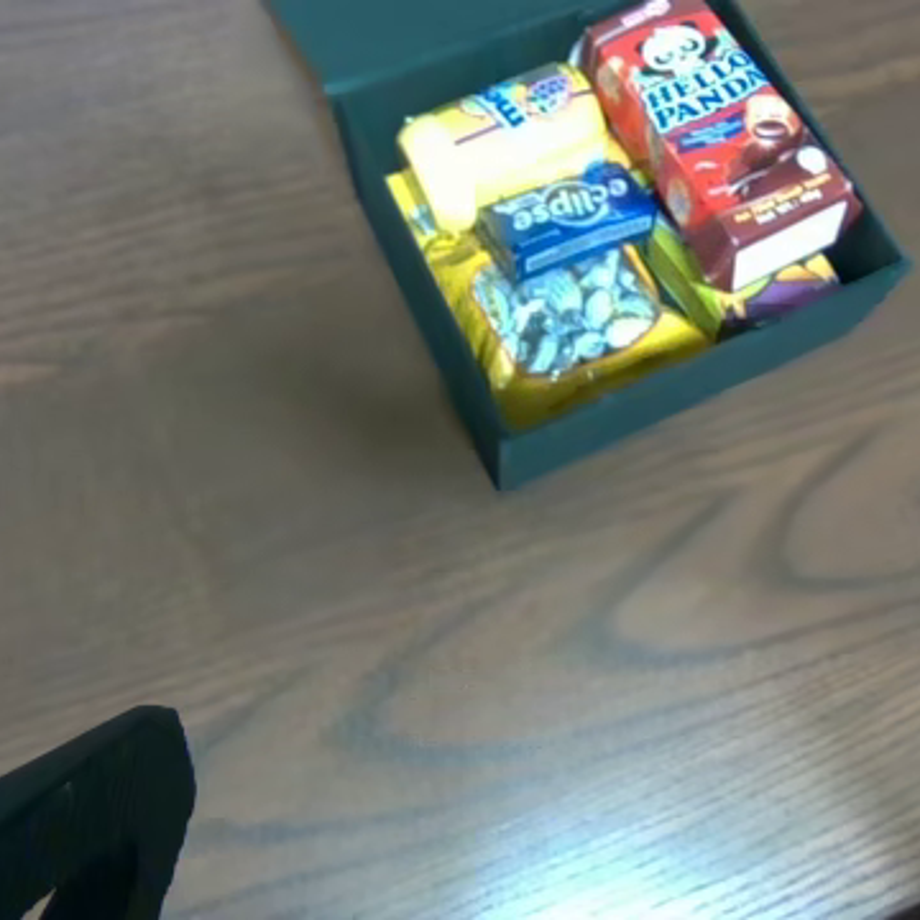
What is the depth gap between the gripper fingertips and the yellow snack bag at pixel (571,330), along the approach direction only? About 30.7 cm
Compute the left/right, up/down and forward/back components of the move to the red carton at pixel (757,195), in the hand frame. Right: 8.1 cm, up: 2.0 cm, forward: 29.0 cm
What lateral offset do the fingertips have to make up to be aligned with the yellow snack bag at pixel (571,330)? Right: 0.3 cm
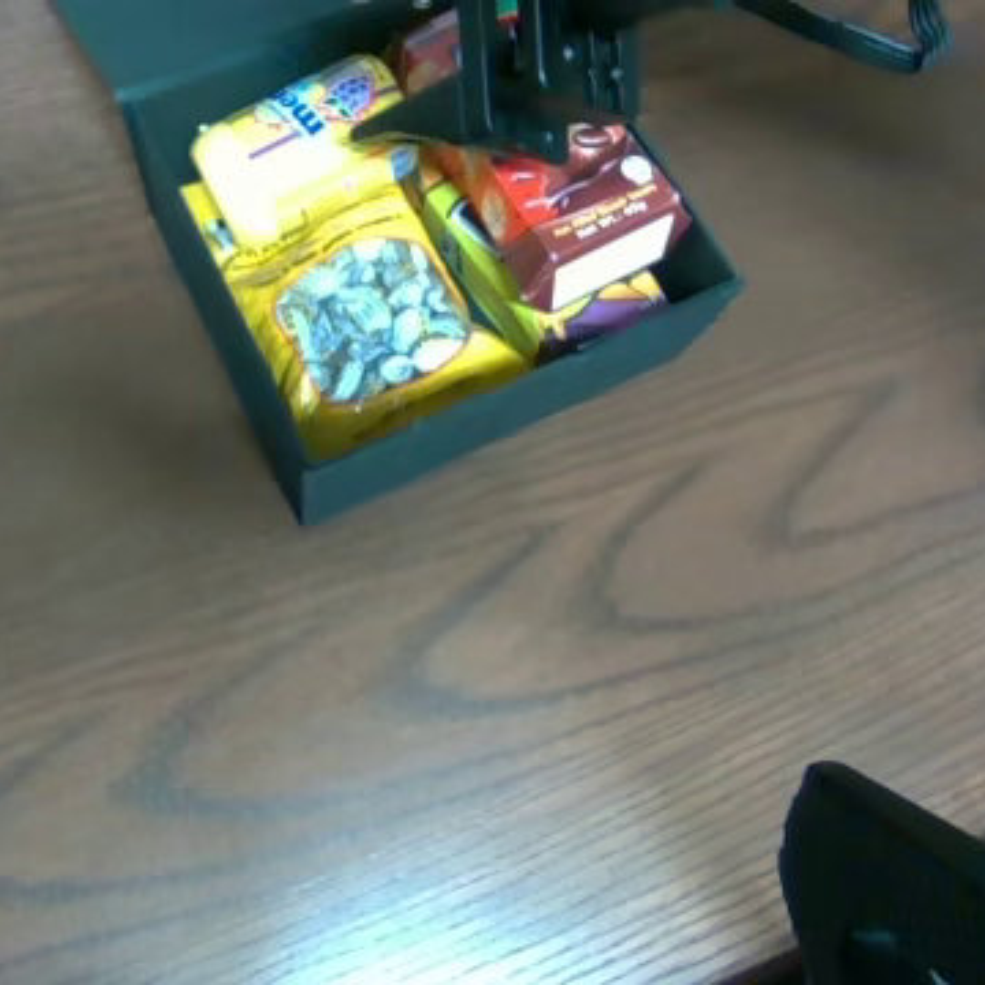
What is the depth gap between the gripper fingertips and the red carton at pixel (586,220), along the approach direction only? About 28.6 cm
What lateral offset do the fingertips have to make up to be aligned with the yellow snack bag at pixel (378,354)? Right: 0.3 cm
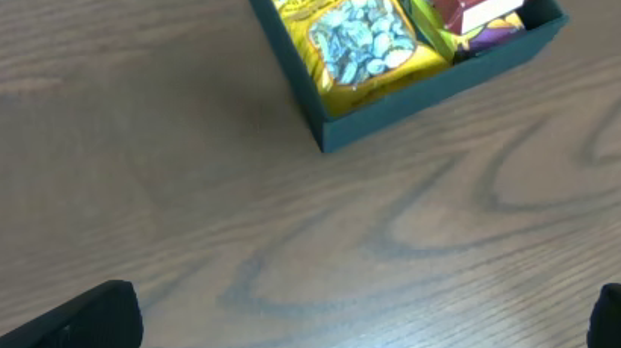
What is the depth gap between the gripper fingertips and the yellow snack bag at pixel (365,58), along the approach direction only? About 30.7 cm
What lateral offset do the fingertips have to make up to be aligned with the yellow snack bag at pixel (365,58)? Right: 0.3 cm
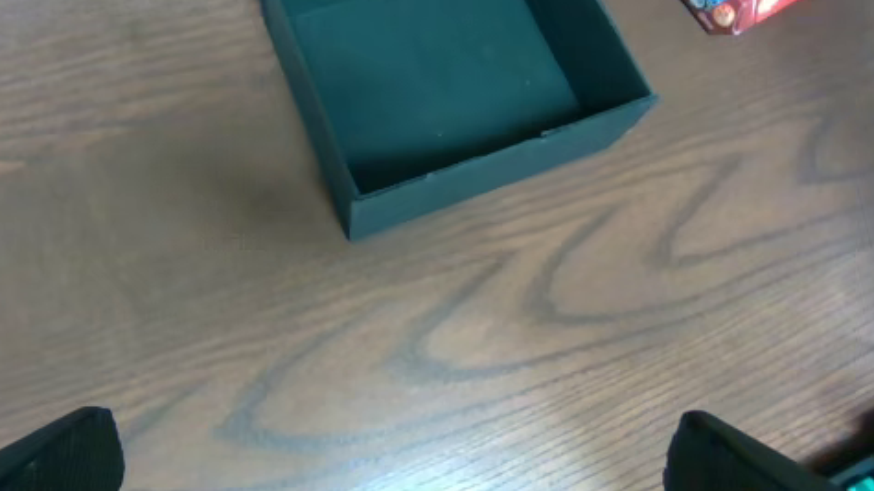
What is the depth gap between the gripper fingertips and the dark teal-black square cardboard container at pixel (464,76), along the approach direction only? About 38.1 cm
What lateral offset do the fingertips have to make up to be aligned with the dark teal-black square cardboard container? Right: 5.5 cm
